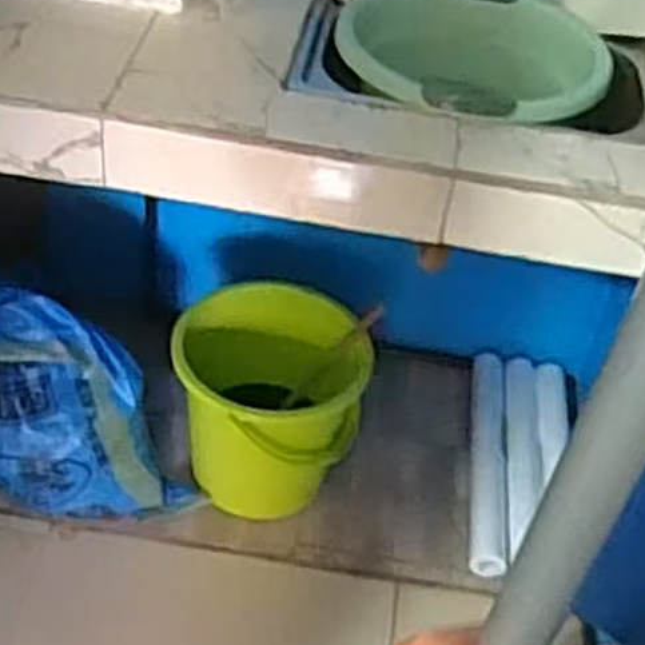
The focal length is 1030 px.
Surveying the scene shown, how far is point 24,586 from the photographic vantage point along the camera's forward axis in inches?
63.64

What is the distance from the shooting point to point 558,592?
1.142 feet

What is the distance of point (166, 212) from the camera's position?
198.4 cm

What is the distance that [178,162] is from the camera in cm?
120.6

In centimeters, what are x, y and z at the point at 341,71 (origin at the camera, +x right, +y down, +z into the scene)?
(2.2, -31.0, 131.3)

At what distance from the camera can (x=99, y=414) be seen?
157.4cm

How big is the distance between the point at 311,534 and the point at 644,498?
0.639 meters

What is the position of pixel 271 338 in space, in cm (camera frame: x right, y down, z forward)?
(-8.4, 2.8, 168.8)

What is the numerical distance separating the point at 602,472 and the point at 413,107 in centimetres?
96.1

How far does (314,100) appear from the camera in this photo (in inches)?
48.33

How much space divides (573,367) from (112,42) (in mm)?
1101

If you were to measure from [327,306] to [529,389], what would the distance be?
1.753 feet

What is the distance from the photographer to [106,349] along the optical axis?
1582 millimetres

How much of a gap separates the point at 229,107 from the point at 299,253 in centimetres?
76.6

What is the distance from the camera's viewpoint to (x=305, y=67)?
130.5 centimetres

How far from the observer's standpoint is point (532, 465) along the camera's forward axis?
76.17 inches

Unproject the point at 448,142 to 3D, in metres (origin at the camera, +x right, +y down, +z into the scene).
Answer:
(0.141, -0.201, 1.188)

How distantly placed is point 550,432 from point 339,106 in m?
0.988
